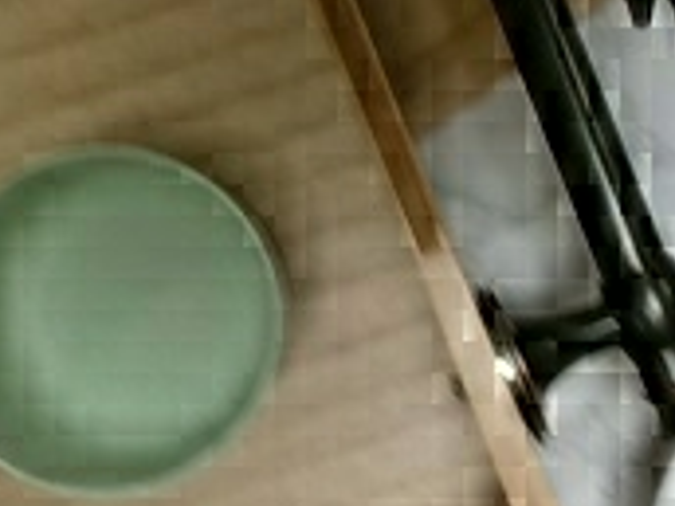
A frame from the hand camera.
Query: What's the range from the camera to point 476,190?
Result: About 45.8 cm.
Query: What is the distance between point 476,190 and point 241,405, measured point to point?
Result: About 12.1 cm.
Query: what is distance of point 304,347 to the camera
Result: About 43.6 cm.
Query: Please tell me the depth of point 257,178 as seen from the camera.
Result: About 43.6 cm.
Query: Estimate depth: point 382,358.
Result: About 43.4 cm.
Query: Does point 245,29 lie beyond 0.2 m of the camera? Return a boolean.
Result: True
